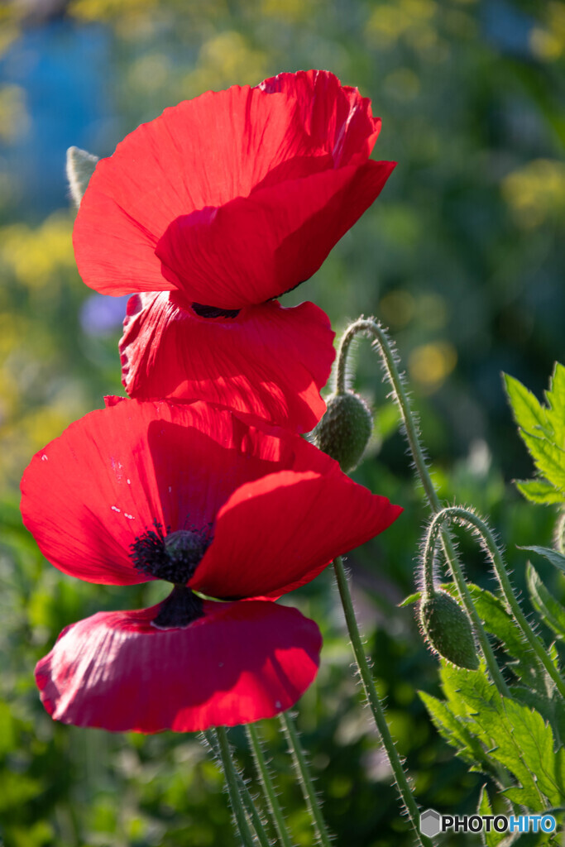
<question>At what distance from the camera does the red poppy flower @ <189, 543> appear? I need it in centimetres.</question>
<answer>29.7 cm</answer>
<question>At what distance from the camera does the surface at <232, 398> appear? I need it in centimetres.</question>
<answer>32.1 cm</answer>
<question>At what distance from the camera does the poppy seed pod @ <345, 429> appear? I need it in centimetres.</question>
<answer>35.1 cm</answer>
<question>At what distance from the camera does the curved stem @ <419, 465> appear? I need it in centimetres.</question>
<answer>34.1 cm</answer>
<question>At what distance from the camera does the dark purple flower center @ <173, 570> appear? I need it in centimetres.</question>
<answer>29.8 cm</answer>
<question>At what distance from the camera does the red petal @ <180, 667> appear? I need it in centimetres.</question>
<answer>26.9 cm</answer>
